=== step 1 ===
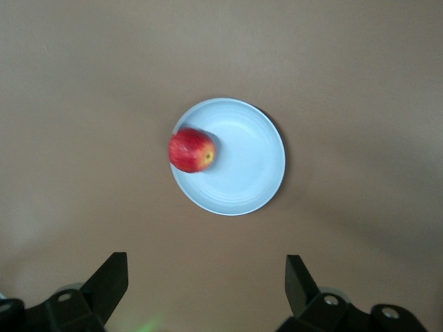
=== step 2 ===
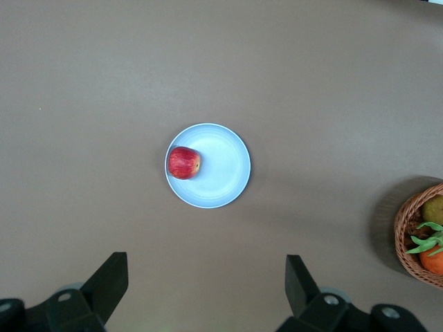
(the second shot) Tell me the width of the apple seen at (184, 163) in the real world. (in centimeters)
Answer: I'd put it at 7.1 centimeters.
